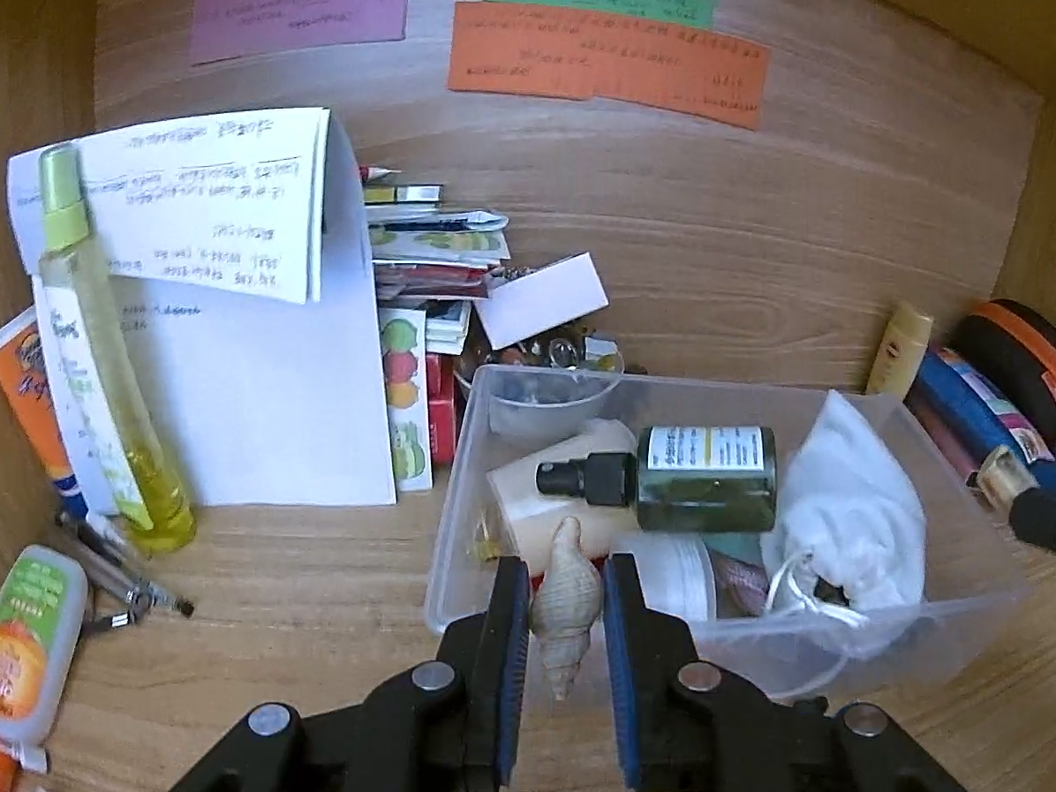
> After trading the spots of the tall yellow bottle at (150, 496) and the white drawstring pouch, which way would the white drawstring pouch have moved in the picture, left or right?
Left.
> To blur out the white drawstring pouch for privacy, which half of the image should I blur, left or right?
Right.
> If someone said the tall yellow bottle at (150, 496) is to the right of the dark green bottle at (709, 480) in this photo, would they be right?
No.
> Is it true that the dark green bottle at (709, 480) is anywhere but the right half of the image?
No.
